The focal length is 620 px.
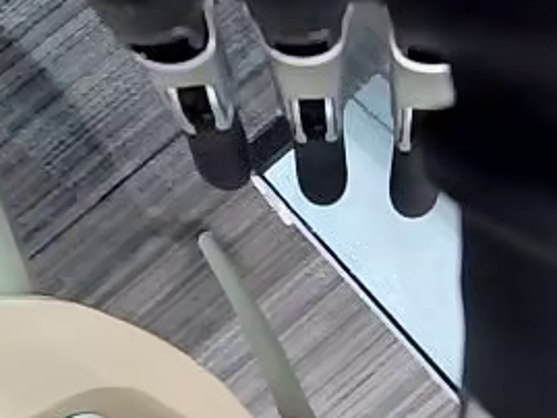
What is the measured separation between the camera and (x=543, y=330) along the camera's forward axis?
53mm

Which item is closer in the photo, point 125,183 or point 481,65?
point 481,65

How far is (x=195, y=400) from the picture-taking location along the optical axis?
43.8 cm

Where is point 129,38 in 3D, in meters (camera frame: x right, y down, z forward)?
(-0.024, -0.027, 0.117)

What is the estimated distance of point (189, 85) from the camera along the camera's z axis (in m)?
0.148

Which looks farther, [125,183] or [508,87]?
[125,183]

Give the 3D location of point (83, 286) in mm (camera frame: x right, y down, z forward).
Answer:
(-239, 101, 831)

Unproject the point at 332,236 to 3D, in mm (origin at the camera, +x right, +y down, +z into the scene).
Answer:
(61, 31, 711)

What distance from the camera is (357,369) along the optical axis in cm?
124.8

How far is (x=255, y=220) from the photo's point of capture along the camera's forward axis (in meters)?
0.901

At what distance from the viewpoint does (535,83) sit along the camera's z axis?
0.153ft

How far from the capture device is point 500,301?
0.184ft

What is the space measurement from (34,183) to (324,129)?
63.7 centimetres

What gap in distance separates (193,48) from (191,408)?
1.160 feet

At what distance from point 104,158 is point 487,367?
2.379 ft

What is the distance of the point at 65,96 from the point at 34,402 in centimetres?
41.6

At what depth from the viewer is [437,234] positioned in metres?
0.643

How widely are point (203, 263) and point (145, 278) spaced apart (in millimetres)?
80

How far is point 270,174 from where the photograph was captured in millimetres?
796

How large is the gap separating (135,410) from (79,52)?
404mm
